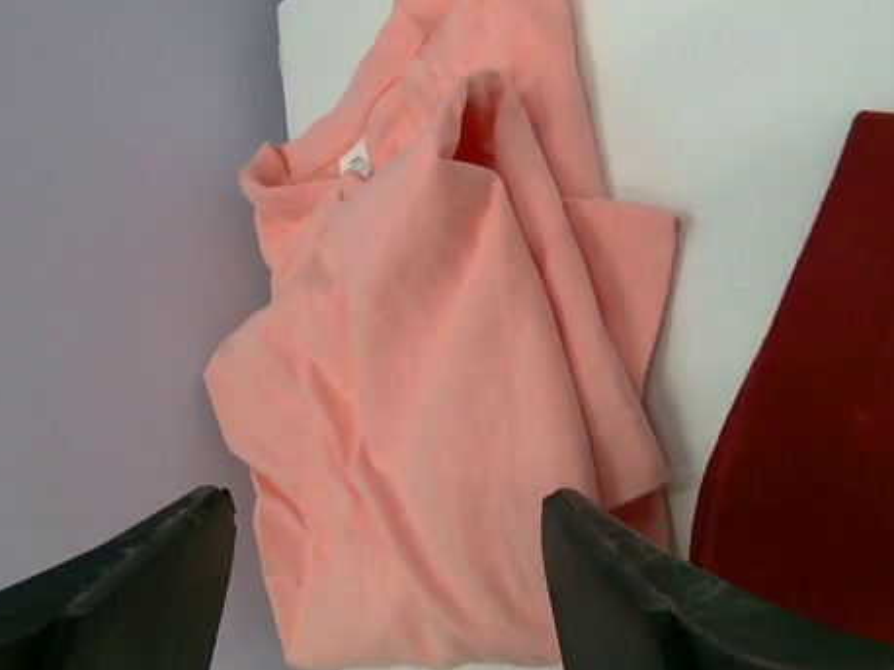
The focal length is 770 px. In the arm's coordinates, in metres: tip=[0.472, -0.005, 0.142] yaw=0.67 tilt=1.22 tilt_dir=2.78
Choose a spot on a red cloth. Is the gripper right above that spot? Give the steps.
Red cloth: pixel (867, 483)
Where the gripper would land: (741, 480)
Gap right in the image ≈ 0.043 m
Gap up in the image ≈ 0.001 m
Image right, in the arm's axes = (cos(yaw), sin(yaw)) = (cos(0.67), sin(0.67)) = (0.784, 0.621)
Image up, in the arm's axes = (-sin(yaw), cos(yaw)) = (-0.621, 0.784)
Move = gap right * image right + gap up * image up = 0.043 * (0.784, 0.621) + 0.001 * (-0.621, 0.784) = (0.033, 0.027) m
New position = tip + move = (0.472, -0.005) + (0.033, 0.027) = (0.505, 0.022) m
Length of the move = sqrt(0.033^2 + 0.027^2) = 0.043 m
Lined up (within 0.02 m)? 0.043 >= 0.02, so no
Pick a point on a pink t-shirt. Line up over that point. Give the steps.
Pink t-shirt: pixel (438, 370)
Where the gripper would land: (741, 480)
Gap right in the image ≈ -0.096 m
Gap up in the image ≈ 0.039 m
Image right, in the arm's axes = (cos(yaw), sin(yaw)) = (cos(0.67), sin(0.67)) = (0.784, 0.621)
Image up, in the arm's axes = (-sin(yaw), cos(yaw)) = (-0.621, 0.784)
Move = gap right * image right + gap up * image up = -0.096 * (0.784, 0.621) + 0.039 * (-0.621, 0.784) = (-0.099, -0.029) m
New position = tip + move = (0.472, -0.005) + (-0.099, -0.029) = (0.373, -0.034) m
Length of the move = sqrt((-0.099)^2 + (-0.029)^2) = 0.103 m
Lined up to begin with (within 0.02 m)? 0.103 >= 0.02, so no
